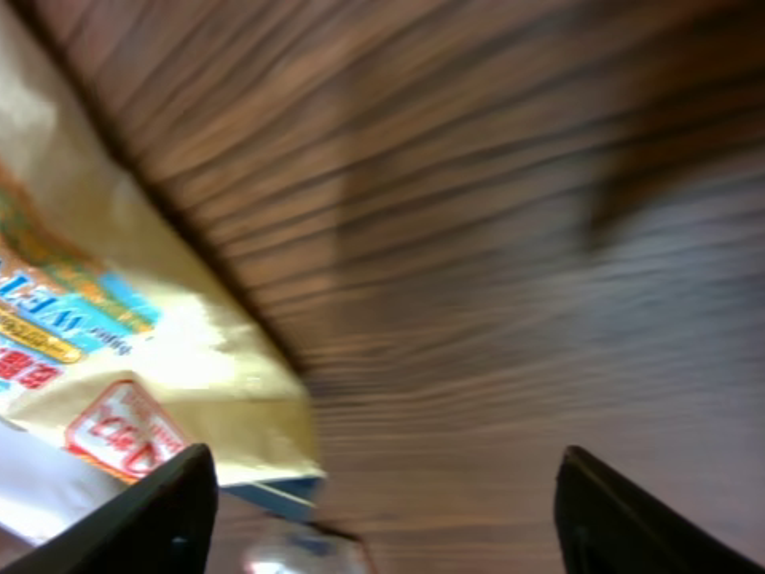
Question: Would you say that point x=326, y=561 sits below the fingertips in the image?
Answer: Yes.

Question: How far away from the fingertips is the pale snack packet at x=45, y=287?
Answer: Around 10.6 cm to the pale snack packet at x=45, y=287.

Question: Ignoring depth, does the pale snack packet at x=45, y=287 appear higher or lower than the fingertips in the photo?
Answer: In the photo, the pale snack packet at x=45, y=287 appears higher than the fingertips.

